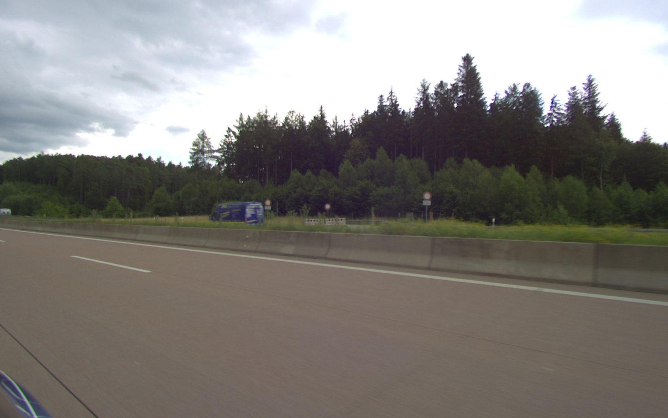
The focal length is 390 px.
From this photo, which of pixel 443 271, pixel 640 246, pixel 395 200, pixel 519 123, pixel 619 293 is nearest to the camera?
pixel 619 293

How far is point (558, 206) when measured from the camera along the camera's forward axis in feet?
167

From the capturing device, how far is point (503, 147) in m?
76.4

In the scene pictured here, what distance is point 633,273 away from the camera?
7.18 m

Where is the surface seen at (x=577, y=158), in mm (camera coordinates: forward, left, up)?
(70631, -44172, 8953)

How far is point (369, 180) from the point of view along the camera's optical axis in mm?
76290

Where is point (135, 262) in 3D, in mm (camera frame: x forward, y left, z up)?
(12104, 6172, -1615)

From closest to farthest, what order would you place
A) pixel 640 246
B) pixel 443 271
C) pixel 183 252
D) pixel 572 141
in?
1. pixel 640 246
2. pixel 443 271
3. pixel 183 252
4. pixel 572 141

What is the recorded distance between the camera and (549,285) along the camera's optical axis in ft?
25.0

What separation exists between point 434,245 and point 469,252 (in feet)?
3.04

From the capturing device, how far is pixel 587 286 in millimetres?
7473

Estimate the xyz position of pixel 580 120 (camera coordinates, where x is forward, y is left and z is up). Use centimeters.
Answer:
(7052, -4472, 1553)

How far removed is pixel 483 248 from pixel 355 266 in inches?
134

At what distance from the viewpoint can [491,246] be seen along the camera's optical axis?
29.3 ft

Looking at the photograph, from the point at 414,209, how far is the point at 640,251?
55.6 metres

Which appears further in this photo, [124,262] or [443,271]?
[124,262]

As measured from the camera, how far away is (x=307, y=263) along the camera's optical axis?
11.2m

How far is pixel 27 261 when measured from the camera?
501 inches

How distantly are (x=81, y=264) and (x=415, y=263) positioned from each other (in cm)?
982

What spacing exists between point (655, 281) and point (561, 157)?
78243 mm

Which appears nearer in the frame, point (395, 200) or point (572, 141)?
point (395, 200)

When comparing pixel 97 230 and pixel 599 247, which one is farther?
pixel 97 230

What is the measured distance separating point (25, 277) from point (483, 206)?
181ft
